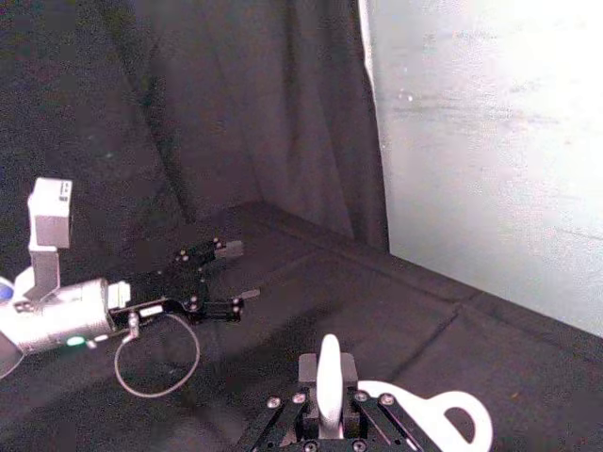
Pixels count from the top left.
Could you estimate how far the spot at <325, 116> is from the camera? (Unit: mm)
873 millimeters
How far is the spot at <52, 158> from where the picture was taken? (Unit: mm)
685 millimeters
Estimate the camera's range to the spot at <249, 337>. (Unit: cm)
48.3 centimeters
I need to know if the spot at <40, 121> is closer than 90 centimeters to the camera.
yes
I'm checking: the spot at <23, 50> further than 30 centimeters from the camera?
yes
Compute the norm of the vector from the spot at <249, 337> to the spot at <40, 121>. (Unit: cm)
54.8 centimeters
